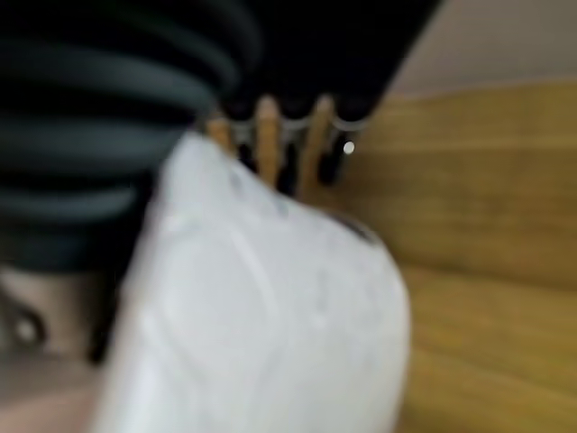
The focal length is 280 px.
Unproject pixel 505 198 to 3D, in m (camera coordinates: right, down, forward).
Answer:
(0.100, -0.014, 0.124)

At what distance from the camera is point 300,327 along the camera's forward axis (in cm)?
7.3

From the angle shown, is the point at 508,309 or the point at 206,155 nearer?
the point at 206,155

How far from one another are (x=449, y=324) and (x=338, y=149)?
0.294 ft

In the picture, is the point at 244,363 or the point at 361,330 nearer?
the point at 244,363

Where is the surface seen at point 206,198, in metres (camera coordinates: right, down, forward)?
(-0.016, -0.007, 0.067)

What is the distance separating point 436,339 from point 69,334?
134 millimetres

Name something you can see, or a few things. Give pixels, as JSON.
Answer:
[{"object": "slipper", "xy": [262, 307]}]

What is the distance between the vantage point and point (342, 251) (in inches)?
3.80

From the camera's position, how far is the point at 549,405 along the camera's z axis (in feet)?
0.324

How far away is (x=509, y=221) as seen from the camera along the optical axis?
0.400 ft

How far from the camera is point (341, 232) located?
4.07 inches

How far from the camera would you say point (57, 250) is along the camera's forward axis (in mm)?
59

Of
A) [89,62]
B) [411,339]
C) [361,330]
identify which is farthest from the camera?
[411,339]

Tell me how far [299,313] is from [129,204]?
48 mm

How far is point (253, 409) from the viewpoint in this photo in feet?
0.202

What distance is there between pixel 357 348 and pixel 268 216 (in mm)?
52

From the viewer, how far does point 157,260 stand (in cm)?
5.6
